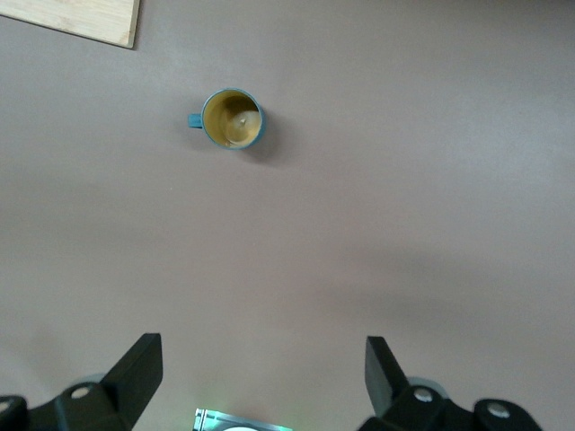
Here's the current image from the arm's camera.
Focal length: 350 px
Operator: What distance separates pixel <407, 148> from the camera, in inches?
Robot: 22.0 inches
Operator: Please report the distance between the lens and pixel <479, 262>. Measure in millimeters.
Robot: 596 millimeters
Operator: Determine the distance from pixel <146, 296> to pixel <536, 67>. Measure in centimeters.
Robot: 74.6 centimeters
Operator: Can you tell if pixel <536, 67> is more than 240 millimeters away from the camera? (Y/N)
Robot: Y
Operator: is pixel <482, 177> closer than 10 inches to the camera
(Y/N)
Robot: N
